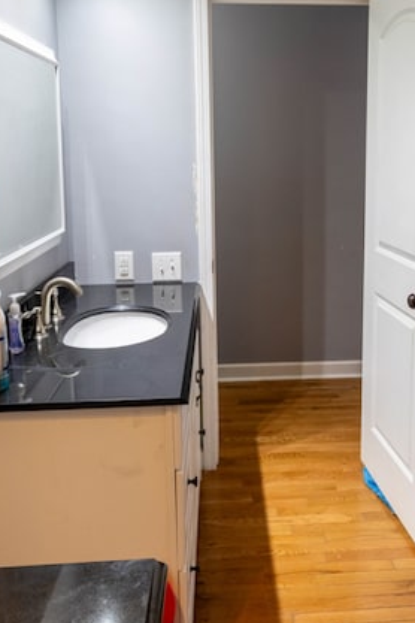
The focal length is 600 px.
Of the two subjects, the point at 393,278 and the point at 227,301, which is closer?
the point at 393,278

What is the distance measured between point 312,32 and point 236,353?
1985 millimetres

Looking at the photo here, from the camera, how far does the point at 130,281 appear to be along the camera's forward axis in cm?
260

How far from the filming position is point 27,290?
2.11 metres

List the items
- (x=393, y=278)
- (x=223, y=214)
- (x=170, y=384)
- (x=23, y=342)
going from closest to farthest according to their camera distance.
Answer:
1. (x=170, y=384)
2. (x=23, y=342)
3. (x=393, y=278)
4. (x=223, y=214)

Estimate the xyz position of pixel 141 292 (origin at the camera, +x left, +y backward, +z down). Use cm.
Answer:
(26, -251, -10)

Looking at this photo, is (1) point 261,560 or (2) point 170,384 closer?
(2) point 170,384

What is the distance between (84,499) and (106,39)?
173cm

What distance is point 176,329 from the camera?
2.01 metres

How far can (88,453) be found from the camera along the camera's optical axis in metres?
1.55

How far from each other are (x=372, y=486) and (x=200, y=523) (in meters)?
0.74

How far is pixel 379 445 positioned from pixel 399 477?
0.68 ft

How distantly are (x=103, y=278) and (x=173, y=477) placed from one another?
1.26m

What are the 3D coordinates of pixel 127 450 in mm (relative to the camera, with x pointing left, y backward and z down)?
(182, -1536, 319)

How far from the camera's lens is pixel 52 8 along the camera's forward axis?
229 cm

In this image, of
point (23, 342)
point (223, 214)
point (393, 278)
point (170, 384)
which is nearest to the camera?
point (170, 384)

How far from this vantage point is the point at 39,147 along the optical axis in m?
2.08

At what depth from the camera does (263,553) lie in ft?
7.45

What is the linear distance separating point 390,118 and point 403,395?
105 cm

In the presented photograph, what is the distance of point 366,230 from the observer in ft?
8.08

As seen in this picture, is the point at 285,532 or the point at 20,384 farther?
the point at 285,532

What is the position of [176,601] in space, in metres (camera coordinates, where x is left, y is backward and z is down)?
(0.06, -1.62, 0.70)

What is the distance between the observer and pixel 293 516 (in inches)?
97.0
